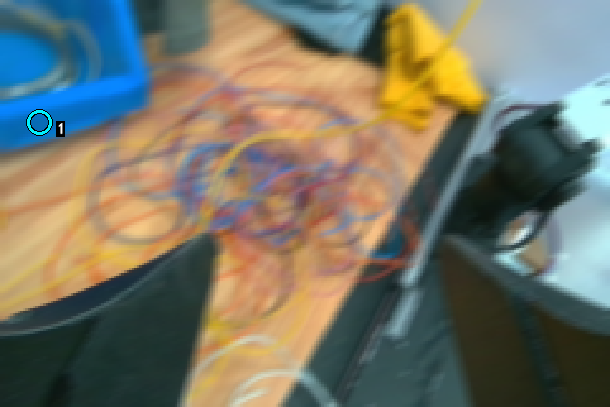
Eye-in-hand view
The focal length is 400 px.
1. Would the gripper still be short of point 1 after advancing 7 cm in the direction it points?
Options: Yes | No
Yes
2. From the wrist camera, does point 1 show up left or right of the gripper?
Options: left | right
left
